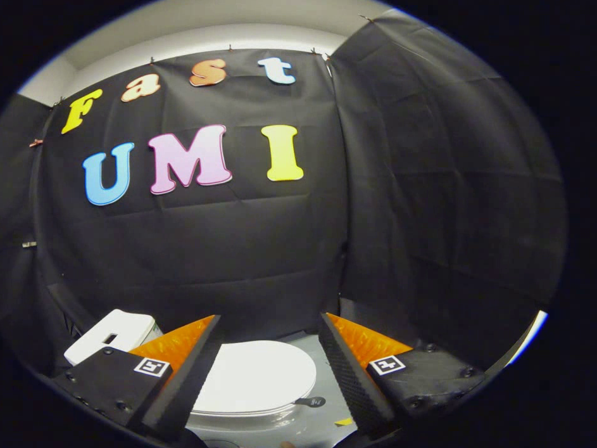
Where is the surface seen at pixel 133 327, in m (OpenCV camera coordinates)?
(-0.488, 0.360, 0.401)

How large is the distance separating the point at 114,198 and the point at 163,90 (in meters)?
0.75

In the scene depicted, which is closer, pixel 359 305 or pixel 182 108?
pixel 182 108

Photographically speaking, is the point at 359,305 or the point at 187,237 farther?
the point at 359,305

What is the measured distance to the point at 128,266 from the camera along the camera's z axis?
69.7 centimetres

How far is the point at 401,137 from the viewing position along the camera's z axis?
0.74 meters

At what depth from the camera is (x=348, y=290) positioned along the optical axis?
1.10 metres

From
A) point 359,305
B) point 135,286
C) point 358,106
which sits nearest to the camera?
point 135,286

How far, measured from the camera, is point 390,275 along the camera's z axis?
2.834ft

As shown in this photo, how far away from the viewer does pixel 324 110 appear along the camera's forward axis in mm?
987

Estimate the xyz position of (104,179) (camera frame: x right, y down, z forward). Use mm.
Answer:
(-902, -264, 635)

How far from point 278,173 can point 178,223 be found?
494 millimetres

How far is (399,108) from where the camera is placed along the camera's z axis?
2.279ft

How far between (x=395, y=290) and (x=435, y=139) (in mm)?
754

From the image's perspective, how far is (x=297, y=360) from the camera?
0.49 meters

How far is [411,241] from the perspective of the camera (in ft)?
2.56

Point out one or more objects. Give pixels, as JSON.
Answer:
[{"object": "closed toilet lid", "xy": [256, 378]}]

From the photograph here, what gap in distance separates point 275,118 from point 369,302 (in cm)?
116.1
